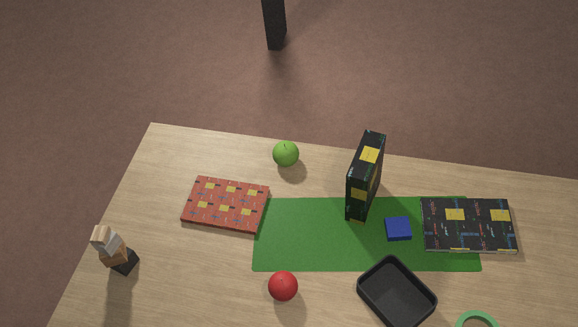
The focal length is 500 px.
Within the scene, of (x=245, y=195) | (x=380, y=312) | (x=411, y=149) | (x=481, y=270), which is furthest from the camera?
(x=411, y=149)

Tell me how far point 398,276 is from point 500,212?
13.34 inches

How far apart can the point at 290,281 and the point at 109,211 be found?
603 mm

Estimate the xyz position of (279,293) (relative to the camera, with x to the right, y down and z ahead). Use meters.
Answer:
(-0.024, 0.319, 1.211)

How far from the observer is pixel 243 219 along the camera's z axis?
1388 mm

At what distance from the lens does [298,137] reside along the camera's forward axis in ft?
9.04

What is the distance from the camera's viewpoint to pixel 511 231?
1302mm

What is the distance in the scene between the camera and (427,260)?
129.2 centimetres

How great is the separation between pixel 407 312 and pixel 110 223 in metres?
0.86

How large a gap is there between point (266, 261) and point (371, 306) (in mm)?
296

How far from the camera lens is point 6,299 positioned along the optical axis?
2.32 meters

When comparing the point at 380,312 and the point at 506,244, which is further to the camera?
the point at 506,244

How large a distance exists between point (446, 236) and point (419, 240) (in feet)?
0.23

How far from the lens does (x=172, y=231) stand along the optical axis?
1.40 meters

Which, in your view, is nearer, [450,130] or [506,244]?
[506,244]

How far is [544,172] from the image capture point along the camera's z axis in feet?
8.21

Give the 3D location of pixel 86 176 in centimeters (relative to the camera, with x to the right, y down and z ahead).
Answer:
(-110.5, 6.9, 271.1)

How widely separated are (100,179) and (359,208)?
6.035 feet

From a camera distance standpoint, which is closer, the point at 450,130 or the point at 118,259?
the point at 118,259

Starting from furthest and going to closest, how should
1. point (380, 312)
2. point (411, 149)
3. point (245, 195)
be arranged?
point (411, 149)
point (245, 195)
point (380, 312)

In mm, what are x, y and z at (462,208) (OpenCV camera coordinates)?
(474, 122, 1355)

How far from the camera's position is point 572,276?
1.24 meters

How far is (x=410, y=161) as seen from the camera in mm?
1483
